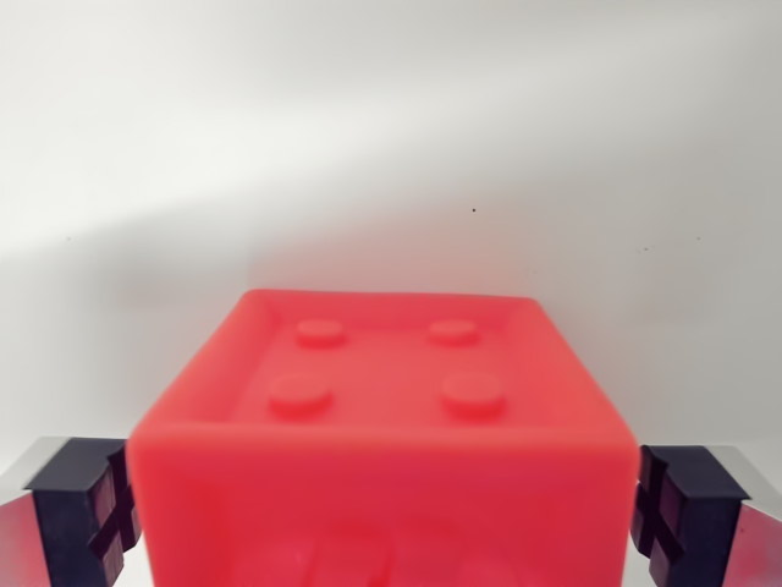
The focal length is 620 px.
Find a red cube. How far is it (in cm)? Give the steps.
Position in the image: (348, 439)
Edges: (131, 438), (632, 438)
Span in the image = 632 - 131 = 501 px
Actual span ≈ 5.4 cm
Depth = focal length × actual span / span in the image = 620 × 5.4 / 501 = 6.7 cm
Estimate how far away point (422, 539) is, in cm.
7.0
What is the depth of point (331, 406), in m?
0.075
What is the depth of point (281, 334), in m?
0.098
